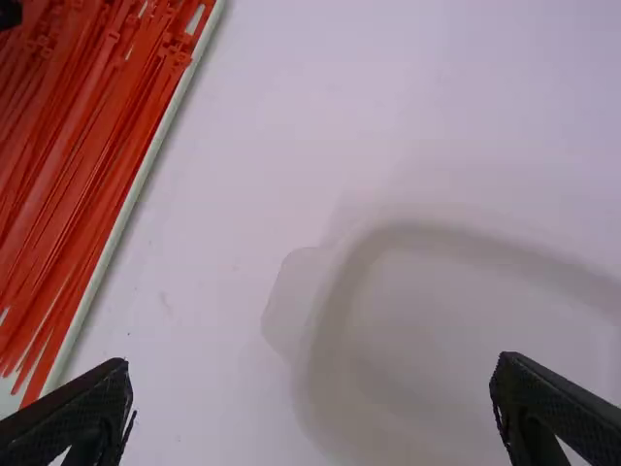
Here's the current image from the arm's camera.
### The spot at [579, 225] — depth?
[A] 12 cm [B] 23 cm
B

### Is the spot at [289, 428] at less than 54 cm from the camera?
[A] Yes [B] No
A

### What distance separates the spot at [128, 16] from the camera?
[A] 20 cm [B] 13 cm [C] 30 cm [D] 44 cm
C

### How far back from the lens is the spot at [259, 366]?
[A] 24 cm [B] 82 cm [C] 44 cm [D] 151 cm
A

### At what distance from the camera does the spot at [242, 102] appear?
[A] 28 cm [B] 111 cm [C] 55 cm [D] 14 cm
A

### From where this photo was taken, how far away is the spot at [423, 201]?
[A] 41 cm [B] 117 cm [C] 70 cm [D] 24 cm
D

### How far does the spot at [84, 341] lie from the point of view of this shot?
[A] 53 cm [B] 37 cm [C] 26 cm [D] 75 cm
C

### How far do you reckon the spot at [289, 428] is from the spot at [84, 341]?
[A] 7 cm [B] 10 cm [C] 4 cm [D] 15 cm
D

